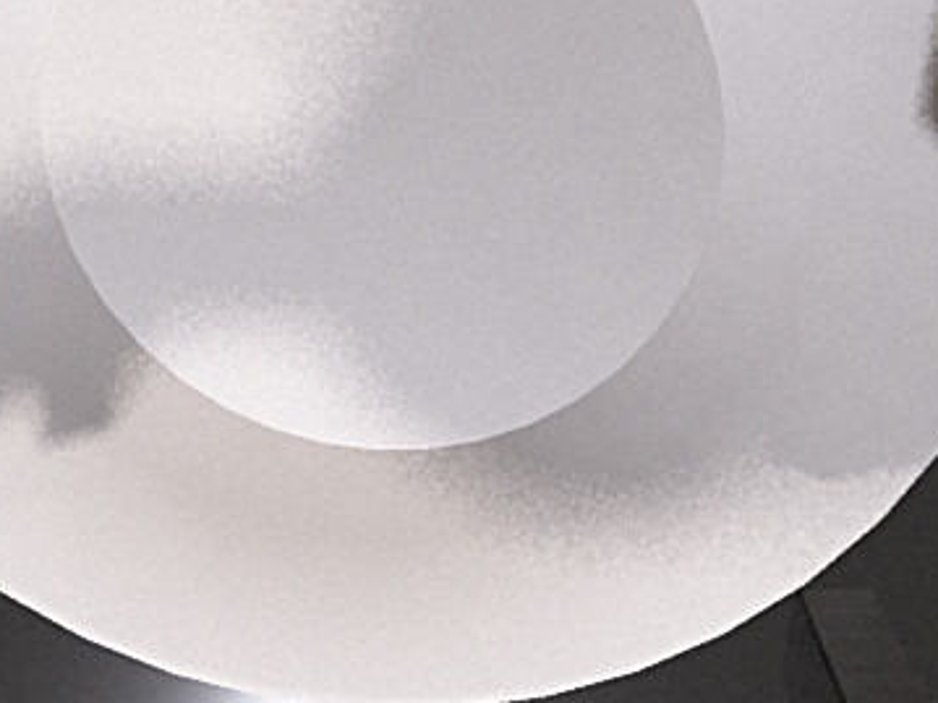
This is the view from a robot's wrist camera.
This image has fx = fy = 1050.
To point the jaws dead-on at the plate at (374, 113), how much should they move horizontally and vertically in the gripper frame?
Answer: left 0.1 inches, up 1.9 inches
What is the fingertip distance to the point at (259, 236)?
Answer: 2.4 inches
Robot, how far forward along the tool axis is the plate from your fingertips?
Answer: 1.9 inches
